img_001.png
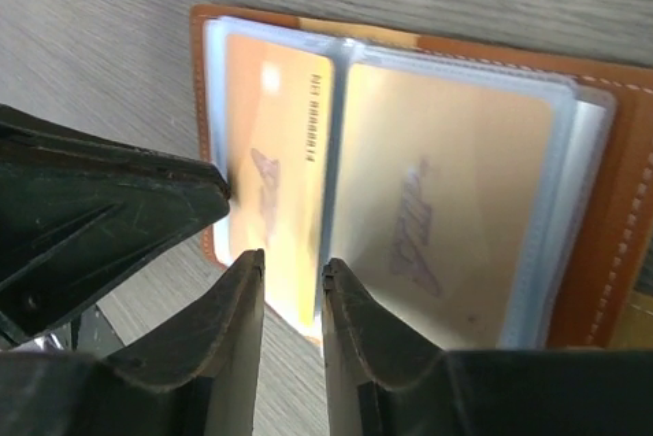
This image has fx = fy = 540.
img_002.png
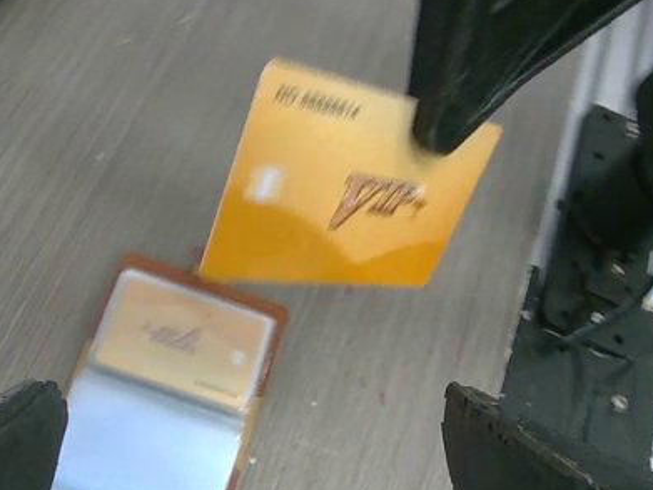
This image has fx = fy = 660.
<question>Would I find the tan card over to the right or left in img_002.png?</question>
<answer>left</answer>
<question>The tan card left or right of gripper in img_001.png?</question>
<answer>right</answer>
